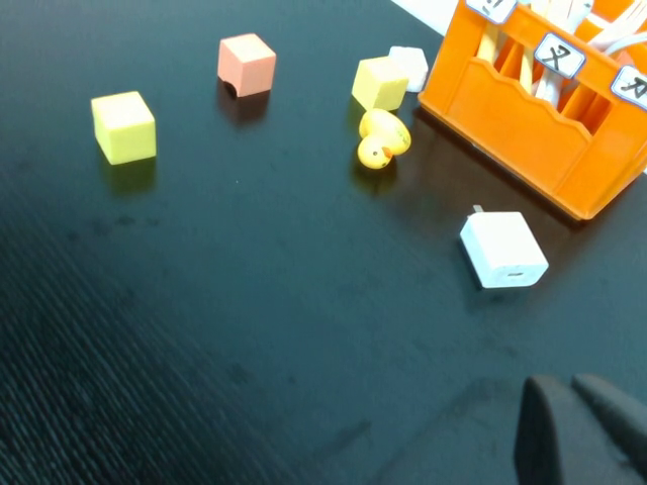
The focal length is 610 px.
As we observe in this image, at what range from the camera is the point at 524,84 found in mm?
530

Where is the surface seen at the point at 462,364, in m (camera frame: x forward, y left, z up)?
(0.424, -0.097, -0.075)

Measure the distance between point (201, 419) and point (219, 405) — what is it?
13 millimetres

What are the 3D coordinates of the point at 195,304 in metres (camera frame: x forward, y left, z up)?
(0.402, 0.083, -0.032)

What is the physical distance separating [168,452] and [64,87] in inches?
12.35

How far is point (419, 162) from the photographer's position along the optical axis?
0.550 meters

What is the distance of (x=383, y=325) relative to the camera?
1.404 ft

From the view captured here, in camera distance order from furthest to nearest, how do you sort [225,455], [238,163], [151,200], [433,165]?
[433,165] > [238,163] > [151,200] > [225,455]

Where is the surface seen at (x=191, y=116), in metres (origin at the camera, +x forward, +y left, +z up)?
(0.512, 0.108, 0.116)

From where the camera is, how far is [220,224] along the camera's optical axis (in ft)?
1.472

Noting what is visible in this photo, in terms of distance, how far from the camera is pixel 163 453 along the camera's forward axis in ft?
1.113

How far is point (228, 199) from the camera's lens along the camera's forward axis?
46.6 centimetres

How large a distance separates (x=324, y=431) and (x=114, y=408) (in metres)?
0.121

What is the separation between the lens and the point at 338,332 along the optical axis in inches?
16.35

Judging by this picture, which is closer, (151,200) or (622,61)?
(151,200)

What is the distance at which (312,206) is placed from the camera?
19.02 inches

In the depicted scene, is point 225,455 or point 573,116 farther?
point 573,116

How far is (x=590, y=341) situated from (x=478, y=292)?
0.091 m

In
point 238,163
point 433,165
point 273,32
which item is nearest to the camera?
point 238,163

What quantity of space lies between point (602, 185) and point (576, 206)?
31 mm

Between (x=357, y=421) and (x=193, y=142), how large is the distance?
0.258 metres

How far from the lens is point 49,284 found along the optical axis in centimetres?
38.6
